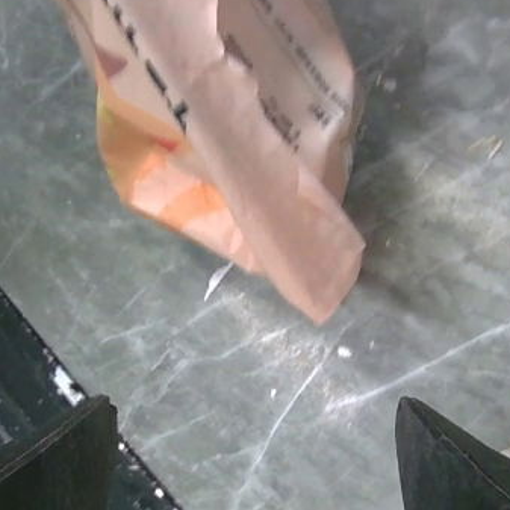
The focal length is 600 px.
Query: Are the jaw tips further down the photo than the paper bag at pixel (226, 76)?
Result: Yes
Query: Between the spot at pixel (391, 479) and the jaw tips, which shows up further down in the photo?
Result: The spot at pixel (391, 479)
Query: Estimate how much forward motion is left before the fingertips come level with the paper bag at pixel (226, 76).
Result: Approximately 5.1 inches
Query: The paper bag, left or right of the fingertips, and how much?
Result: 0.6 inches left
